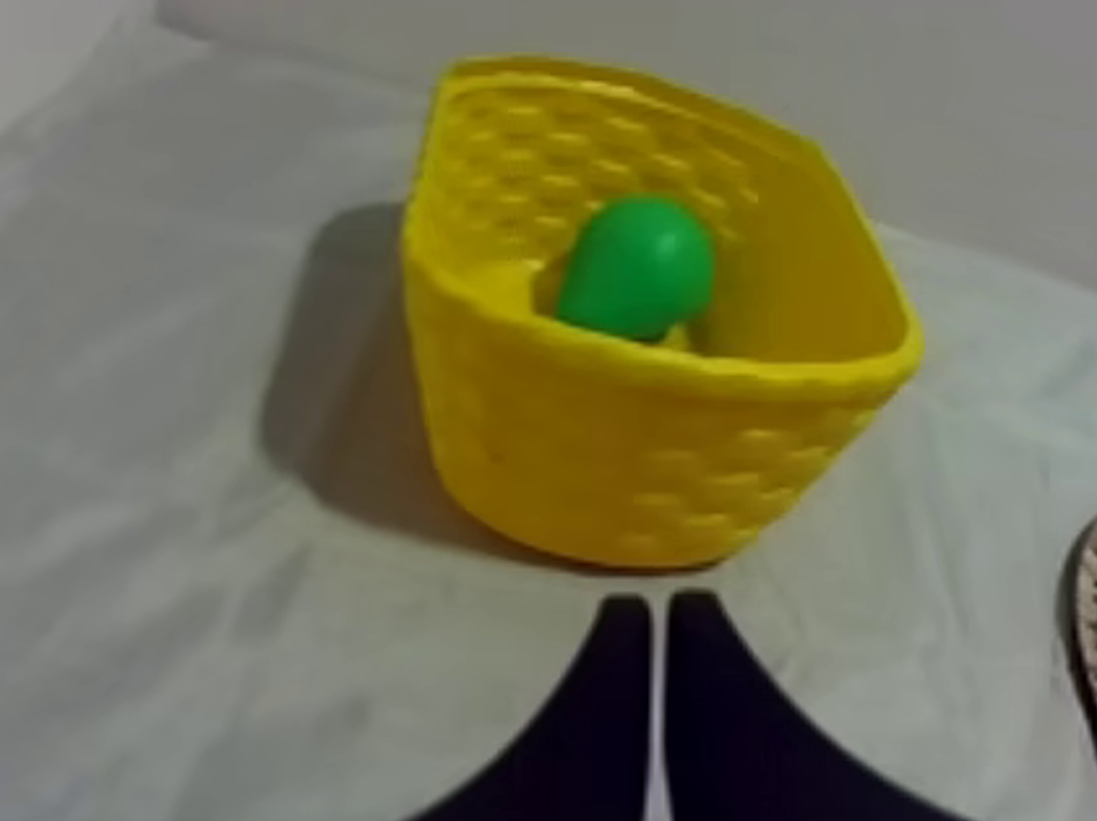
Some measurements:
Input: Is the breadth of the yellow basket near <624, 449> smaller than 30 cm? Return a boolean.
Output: true
